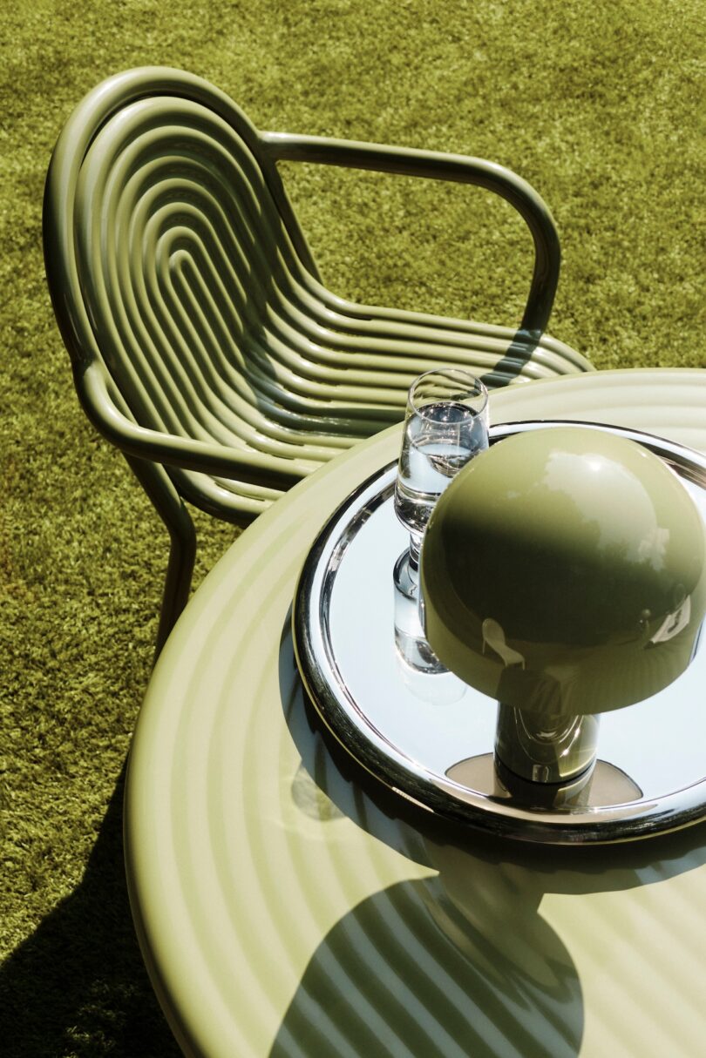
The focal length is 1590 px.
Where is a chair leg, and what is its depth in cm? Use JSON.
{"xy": [177, 542], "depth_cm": 178.8}
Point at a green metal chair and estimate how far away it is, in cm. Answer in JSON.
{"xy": [238, 304], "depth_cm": 192.5}
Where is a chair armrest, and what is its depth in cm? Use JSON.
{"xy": [445, 172], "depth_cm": 191.4}
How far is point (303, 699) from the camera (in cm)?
131.6
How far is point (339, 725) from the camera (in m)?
1.283
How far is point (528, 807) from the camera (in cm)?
123.6
